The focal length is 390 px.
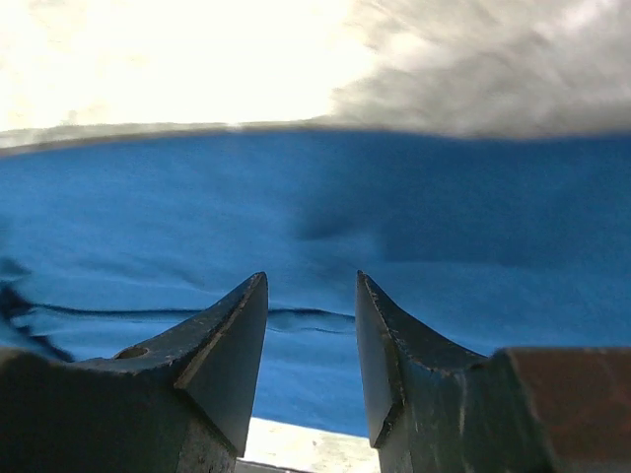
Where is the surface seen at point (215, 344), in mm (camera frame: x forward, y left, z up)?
(83, 23, -24)

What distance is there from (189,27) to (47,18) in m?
0.05

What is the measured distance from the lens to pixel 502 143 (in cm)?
12.2

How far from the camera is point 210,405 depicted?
3.11 inches

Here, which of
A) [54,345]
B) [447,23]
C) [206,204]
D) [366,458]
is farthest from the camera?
[366,458]

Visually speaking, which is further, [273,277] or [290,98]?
[273,277]

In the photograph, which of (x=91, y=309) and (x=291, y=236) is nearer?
(x=291, y=236)

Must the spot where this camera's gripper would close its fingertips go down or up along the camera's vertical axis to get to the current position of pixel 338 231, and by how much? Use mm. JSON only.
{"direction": "up", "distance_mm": 20}

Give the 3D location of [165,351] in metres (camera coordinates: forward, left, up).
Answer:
(0.078, 0.032, -0.023)

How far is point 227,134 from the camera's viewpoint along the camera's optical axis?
0.14m

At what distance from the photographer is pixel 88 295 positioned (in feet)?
0.75

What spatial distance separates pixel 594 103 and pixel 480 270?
7.1cm

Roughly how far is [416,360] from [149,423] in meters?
0.04

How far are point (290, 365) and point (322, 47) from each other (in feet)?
0.55

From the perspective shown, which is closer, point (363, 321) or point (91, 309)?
point (363, 321)

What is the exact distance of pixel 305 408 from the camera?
0.25 meters

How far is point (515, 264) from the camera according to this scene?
150 millimetres

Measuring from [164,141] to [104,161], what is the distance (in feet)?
0.10

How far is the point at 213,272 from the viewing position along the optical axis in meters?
0.19

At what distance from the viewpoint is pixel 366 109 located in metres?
0.13

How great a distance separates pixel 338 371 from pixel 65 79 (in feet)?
0.61

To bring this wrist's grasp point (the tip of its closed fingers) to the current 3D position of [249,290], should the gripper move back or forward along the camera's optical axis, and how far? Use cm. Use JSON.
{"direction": "back", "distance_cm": 2.4}

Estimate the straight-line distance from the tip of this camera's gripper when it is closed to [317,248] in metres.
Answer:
0.02

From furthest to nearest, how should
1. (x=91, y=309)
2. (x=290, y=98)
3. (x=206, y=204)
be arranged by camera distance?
(x=91, y=309)
(x=206, y=204)
(x=290, y=98)

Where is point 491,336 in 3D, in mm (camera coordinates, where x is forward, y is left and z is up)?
(175, -76, -46)

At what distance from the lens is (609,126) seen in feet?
0.37

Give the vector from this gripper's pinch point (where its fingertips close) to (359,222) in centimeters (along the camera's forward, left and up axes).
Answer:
(0.5, -2.0, 2.3)
